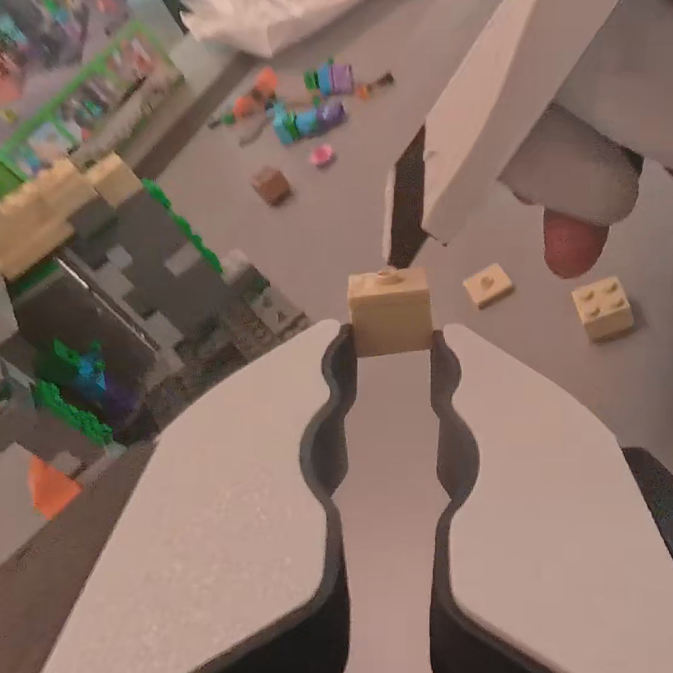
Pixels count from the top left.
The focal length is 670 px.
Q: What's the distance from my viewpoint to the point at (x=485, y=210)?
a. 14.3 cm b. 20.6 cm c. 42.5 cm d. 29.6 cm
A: d
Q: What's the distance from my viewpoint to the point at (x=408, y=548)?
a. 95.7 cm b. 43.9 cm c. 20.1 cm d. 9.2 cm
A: c
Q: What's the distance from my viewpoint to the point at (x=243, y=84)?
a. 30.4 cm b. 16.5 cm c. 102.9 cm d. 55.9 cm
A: d
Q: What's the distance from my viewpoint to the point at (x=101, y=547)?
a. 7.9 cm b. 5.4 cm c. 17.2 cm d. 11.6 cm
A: a
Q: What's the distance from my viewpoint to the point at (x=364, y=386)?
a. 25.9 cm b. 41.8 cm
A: a
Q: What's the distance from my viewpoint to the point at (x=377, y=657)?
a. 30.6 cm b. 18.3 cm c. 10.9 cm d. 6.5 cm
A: b
